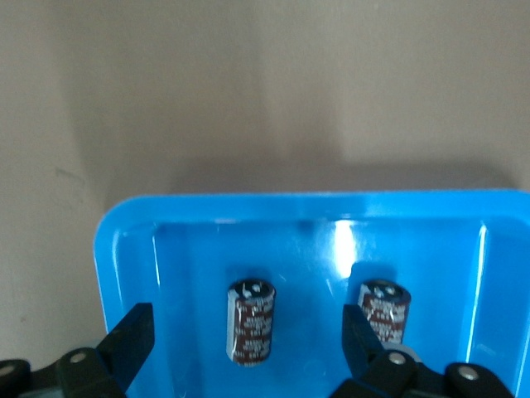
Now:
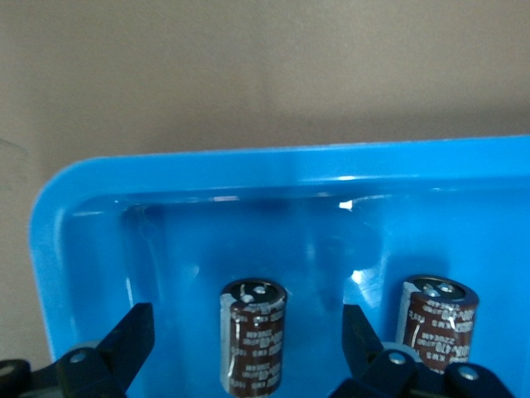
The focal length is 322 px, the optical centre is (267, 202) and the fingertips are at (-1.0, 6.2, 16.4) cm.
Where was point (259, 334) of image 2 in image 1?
[255, 320]
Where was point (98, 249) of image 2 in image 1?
[139, 256]
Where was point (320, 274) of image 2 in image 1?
[301, 278]
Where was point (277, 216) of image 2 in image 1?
[271, 236]
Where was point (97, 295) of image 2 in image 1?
[137, 288]
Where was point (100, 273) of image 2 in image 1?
[140, 272]
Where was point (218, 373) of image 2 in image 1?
[225, 346]
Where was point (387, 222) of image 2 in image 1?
[352, 243]
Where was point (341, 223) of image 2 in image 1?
[319, 243]
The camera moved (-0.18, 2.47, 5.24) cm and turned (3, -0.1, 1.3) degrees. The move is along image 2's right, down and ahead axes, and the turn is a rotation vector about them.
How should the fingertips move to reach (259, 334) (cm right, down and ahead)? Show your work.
Match in image 1: (255, 320)
Lens distortion: small
Without the rotation = (255, 320) rotated by (-3, 0.1, -1.3) degrees = (258, 340)
Shift in y = 340 − 334 = 6 px, too small to triangulate
Depth ≈ 13.4 cm
Right of the camera = (x − centre x) × depth / focal length = (259 − 267) × 13.4 / 322 = -0.3 cm
Down from the camera = (y − centre y) × depth / focal length = (334 − 202) × 13.4 / 322 = 5.5 cm
Offset = (right, down, depth) − fingertips = (-0.3, 5.5, 13.4) − (-1.0, 6.2, 16.4) = (0.7, -0.7, -3.0) cm
Between the fingers? maybe
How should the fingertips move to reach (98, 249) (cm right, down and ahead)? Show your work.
Match in image 1: (139, 256)
Lens distortion: small
Without the rotation = (139, 256) rotated by (-3, 0.1, -1.3) degrees = (140, 276)
Shift in x = 140 − 98 = 42 px
Pixels from centre = 140 − 267 = -127 px
Depth = (focal length × move right − pixels from centre × move ahead) / shift = (322 × (-0.18) − (-127) × 5.24) / 42 = (-57.96 − (-665.48)) / 42 = 607.52 / 42 = 14.5 cm
Right of the camera = (x − centre x) × depth / focal length = (98 − 267) × 14.5 / 322 = -7.6 cm
Down from the camera = (y − centre y) × depth / focal length = (249 − 202) × 14.5 / 322 = 2.1 cm
Offset = (right, down, depth) − fingertips = (-7.6, 2.1, 14.5) − (-1.0, 6.2, 16.4) = (-6.6, -4.1, -1.9) cm
Between the fingers? no
